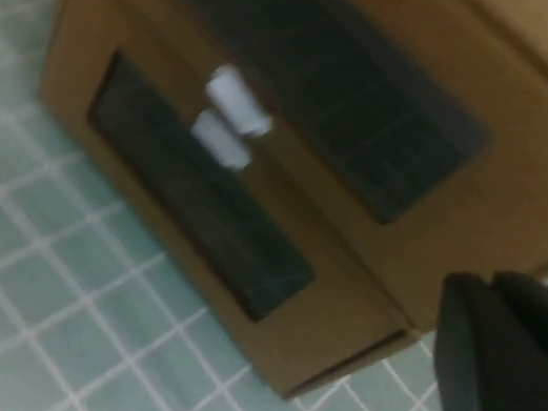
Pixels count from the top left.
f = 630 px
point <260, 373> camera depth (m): 0.42
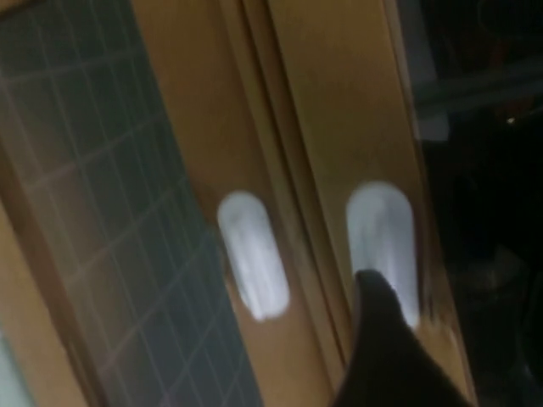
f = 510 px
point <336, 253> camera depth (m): 0.15
